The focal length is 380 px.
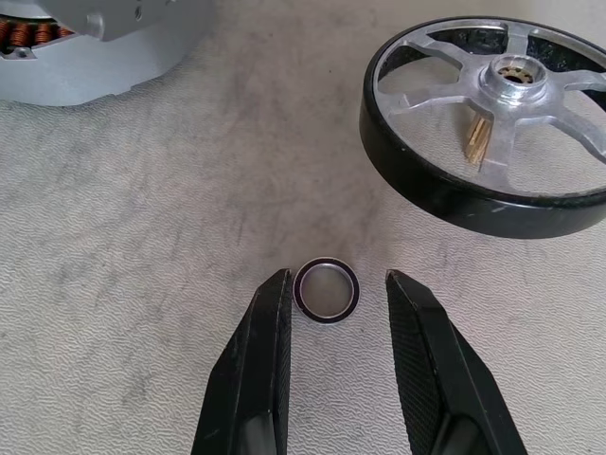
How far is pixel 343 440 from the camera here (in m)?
0.100

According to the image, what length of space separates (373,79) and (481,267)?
0.072 meters

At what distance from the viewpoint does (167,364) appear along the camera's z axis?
0.356ft

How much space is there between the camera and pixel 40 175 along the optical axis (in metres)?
0.136

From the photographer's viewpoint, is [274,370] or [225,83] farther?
[225,83]

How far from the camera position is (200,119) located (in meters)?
0.154

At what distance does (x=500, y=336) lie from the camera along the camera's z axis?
11.8 centimetres

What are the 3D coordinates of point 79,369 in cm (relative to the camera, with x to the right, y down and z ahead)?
(-6.3, 4.1, 10.7)

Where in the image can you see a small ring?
(326,289)

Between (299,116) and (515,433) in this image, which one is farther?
(299,116)

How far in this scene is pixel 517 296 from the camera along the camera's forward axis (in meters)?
0.124

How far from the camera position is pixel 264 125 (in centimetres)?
15.5

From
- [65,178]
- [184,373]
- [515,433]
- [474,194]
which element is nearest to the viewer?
[515,433]

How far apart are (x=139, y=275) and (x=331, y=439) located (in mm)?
75

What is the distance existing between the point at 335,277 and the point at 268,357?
54 mm

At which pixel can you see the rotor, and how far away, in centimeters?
(492,122), 10.2 centimeters

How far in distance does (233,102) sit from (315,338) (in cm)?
10.5

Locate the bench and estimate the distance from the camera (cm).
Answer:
(142, 285), 11.8 cm

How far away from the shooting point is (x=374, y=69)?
0.117 metres

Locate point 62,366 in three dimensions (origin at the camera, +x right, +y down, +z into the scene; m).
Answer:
(-0.068, 0.040, 0.107)
